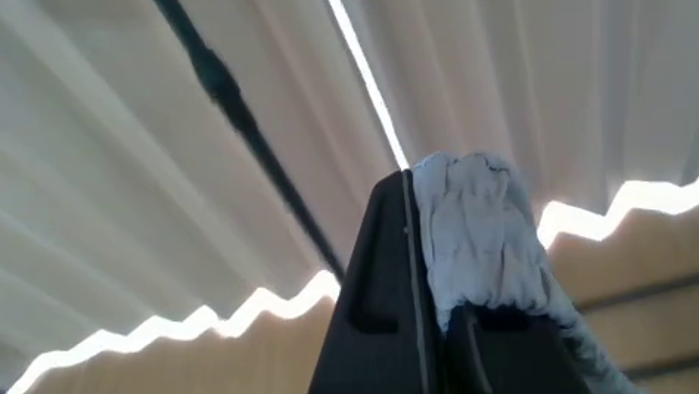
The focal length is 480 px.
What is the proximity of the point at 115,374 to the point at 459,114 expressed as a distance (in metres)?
1.242

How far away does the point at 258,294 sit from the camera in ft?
4.494

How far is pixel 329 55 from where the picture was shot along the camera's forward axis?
82.8cm

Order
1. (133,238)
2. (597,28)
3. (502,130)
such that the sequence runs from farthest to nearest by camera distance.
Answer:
(133,238), (502,130), (597,28)

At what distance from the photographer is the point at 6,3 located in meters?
0.752

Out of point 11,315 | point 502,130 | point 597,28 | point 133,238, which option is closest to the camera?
point 597,28

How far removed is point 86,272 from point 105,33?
68.6 centimetres

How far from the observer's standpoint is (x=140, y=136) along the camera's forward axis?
3.039 ft

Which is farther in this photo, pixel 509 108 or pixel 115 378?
pixel 115 378

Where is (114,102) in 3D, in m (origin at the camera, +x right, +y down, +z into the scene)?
(-0.402, -0.163, 0.869)

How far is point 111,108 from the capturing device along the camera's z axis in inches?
34.82

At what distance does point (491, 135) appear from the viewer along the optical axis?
95.8 centimetres

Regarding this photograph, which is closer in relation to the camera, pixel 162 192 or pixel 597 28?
pixel 597 28

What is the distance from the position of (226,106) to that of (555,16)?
58.0 centimetres

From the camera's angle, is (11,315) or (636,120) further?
(11,315)

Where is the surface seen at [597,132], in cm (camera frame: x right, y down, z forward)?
(50.3, -13.3, 95.4)

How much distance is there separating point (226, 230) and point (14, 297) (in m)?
0.651

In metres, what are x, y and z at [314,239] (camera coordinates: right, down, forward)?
(-0.048, 0.060, 0.696)

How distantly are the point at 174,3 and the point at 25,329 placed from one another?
4.509ft

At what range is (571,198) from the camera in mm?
1112

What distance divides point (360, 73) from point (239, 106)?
361mm

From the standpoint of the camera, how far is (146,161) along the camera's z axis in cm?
98.6

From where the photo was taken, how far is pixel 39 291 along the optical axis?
1.305 meters
